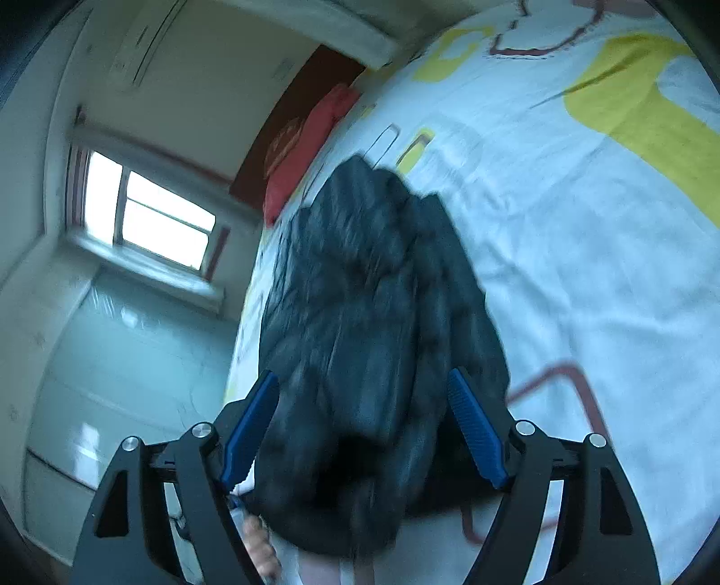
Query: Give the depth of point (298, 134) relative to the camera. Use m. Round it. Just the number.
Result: 1.2
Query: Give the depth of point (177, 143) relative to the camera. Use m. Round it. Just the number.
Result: 1.4
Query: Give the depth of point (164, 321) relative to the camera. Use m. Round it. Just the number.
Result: 2.2
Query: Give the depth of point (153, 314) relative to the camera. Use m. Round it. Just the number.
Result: 2.1
